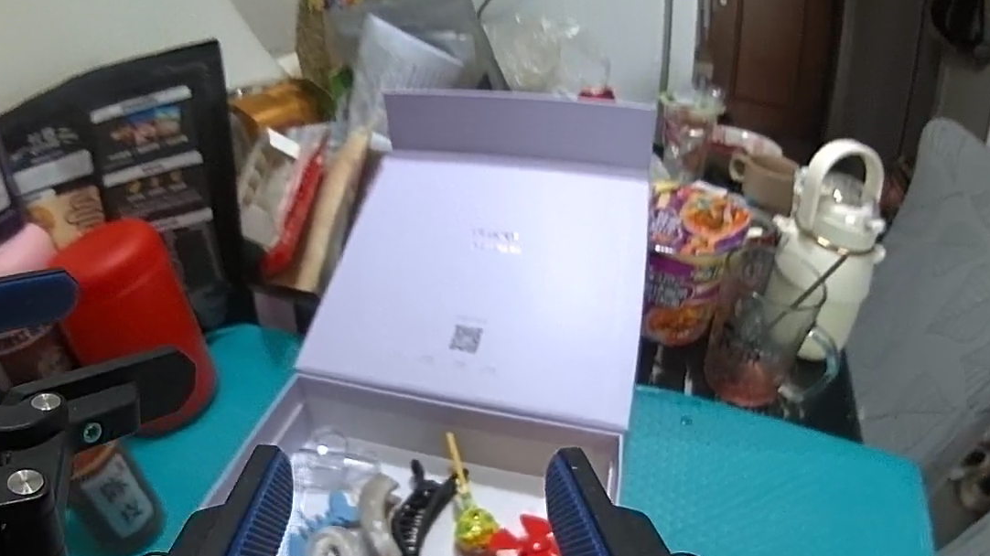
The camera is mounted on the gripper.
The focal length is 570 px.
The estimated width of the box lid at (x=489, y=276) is 8.7 in.
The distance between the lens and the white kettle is 14.3 in.
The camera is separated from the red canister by 14.1 in.
